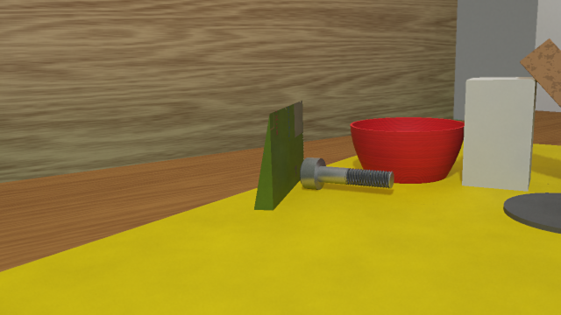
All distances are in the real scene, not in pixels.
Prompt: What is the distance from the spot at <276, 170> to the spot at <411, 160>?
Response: 5.4 in.

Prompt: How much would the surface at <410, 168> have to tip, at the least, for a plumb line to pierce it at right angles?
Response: 68 deg.

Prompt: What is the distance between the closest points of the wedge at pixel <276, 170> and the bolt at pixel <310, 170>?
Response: 0.4 in.

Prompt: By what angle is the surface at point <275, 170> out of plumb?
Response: 0 deg.

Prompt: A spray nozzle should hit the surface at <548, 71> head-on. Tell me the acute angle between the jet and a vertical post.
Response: 90 deg.

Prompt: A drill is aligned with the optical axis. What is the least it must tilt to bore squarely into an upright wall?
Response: 11 deg.

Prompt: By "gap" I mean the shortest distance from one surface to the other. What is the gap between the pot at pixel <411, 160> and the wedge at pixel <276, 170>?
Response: 1.9 in.

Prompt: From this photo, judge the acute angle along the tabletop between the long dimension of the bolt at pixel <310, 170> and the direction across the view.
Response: 28 deg.

